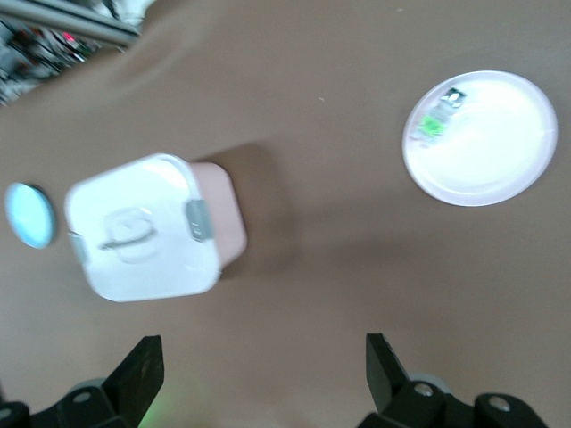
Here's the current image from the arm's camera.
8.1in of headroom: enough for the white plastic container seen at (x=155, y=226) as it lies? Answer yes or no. yes
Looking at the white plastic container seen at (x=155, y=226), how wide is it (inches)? about 9.4in
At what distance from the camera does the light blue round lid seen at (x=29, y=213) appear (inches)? about 37.7in
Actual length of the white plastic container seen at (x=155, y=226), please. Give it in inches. about 13.3in
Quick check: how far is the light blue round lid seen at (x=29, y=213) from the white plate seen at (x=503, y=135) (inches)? about 44.7in
